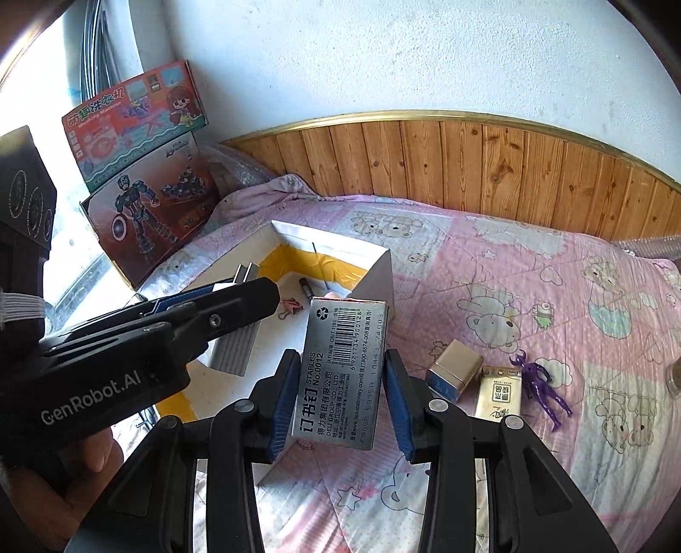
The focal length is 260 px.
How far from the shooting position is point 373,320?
107 millimetres

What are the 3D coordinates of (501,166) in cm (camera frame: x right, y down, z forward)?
(38.1, -29.0, 49.6)

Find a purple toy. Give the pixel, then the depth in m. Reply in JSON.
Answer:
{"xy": [541, 389], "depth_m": 0.257}

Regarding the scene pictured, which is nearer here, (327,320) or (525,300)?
(327,320)

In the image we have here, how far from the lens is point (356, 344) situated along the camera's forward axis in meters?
0.105

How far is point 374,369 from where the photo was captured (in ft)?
0.327

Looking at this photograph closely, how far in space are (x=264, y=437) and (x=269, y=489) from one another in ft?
0.691

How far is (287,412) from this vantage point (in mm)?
81

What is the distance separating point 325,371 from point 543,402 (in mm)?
329

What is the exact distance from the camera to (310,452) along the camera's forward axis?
22.8 centimetres

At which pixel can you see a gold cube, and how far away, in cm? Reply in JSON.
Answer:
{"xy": [456, 374], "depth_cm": 26.3}

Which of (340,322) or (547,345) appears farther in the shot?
(547,345)

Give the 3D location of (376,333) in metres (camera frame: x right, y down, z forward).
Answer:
(0.013, 0.019, 0.105)

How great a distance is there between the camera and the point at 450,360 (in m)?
0.279

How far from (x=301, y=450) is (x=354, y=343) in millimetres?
198

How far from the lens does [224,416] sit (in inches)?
2.54

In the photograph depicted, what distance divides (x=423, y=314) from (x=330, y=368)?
0.315 m

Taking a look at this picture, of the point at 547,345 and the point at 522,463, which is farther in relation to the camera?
the point at 547,345

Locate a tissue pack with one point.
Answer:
[499,394]

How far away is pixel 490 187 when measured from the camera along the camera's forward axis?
53.5cm
